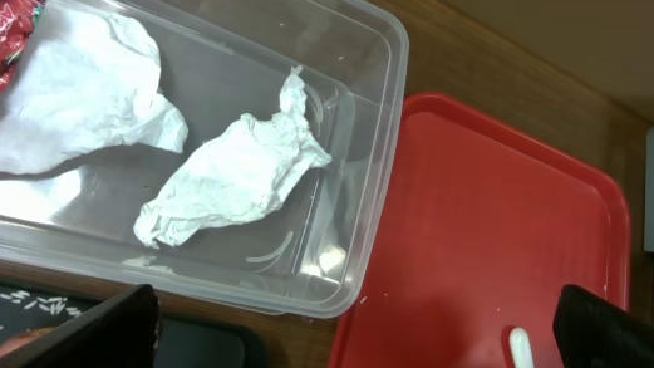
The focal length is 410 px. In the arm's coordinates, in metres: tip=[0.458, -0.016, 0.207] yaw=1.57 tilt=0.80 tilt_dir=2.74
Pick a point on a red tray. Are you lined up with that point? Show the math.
Red tray: pixel (506, 221)
Where the gripper would land, going straight down: (245, 281)
Offset right in the image ≈ 0.238 m
Offset up in the image ≈ 0.055 m
Image right, in the arm's axes = (cos(yaw), sin(yaw)) = (cos(1.57), sin(1.57)) = (0.001, 1.000)
Image up, in the arm's axes = (-sin(yaw), cos(yaw)) = (-1.000, 0.001)
Move = offset right · image right + offset up · image up = 0.238 · (0.001, 1.000) + 0.055 · (-1.000, 0.001) = (-0.055, 0.238) m
Goal = tip + move = (0.458, -0.016) + (-0.055, 0.238) = (0.403, 0.222) m
Length of the move = √((-0.055)² + 0.238²) = 0.244 m
Lined up (within 0.02 m)? 0.244 ≥ 0.02, so no
